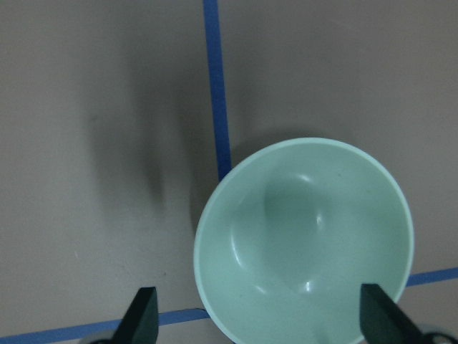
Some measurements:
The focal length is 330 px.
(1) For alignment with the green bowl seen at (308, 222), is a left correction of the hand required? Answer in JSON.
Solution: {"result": false}
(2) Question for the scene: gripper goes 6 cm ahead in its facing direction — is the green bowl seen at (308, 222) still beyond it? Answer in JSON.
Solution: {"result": true}
